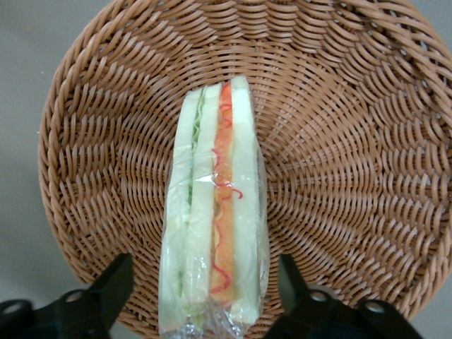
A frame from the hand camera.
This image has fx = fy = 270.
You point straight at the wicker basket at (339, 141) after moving 9.7 centimeters right and 6.8 centimeters up.
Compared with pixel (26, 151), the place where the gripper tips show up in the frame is lower.
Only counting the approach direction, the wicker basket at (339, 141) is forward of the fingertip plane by 5.4 centimeters.
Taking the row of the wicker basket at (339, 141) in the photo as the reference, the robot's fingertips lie below it.
